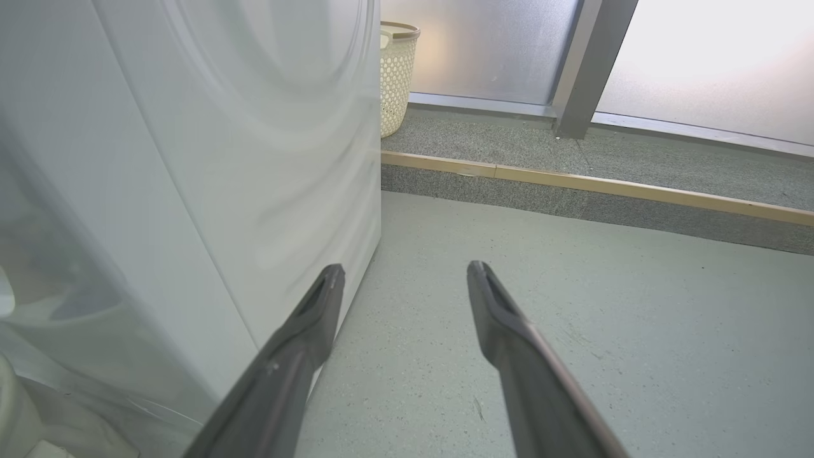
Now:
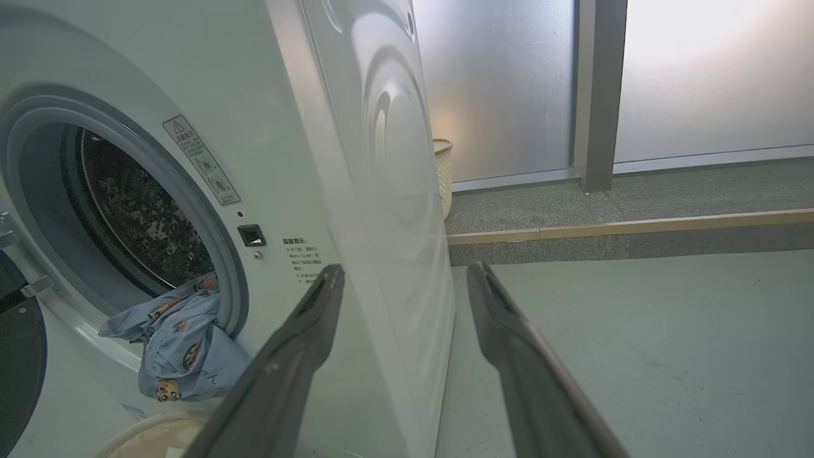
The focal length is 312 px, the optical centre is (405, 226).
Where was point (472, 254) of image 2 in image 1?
[415, 180]
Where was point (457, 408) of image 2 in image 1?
[350, 353]
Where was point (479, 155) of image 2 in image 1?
[450, 63]
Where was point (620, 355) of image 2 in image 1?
[544, 321]
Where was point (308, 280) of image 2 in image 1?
out of view
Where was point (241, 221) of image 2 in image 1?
out of view
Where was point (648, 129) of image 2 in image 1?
[645, 78]
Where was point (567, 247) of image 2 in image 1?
[520, 194]
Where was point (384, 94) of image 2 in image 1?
out of view
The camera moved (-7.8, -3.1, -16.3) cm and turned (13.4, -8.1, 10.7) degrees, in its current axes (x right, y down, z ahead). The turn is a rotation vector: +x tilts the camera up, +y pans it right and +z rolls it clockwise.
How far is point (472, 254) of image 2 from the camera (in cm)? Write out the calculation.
In image 1: (415, 180)
Lens distortion: small
Without the rotation = (415, 180) rotated by (-13.4, 8.1, -10.7) degrees = (457, 248)
Parallax in x = 457 - 472 = -15 px
Pixels from centre = 457 - 405 = 52 px
Depth = (focal length · move right - pixels from centre · move ahead) / parallax = (312 · (-7.8) - 52 · (-16.3)) / (-15) = (-2433.6 - (-847.6)) / (-15) = -1586 / (-15) = 105.7 cm
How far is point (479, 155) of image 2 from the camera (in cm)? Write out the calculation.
In image 1: (450, 63)
Lens distortion: small
Without the rotation = (450, 63) rotated by (-13.4, 8.1, -10.7) degrees = (467, 135)
Parallax in y = 135 - 155 = -20 px
Pixels from centre = 135 - 226 = -91 px
Depth = (focal length · move down - pixels from centre · move ahead) / parallax = (312 · (-3.1) - (-91) · (-16.3)) / (-20) = (-967.2 - 1483.3) / (-20) = -2450.5 / (-20) = 122.5 cm
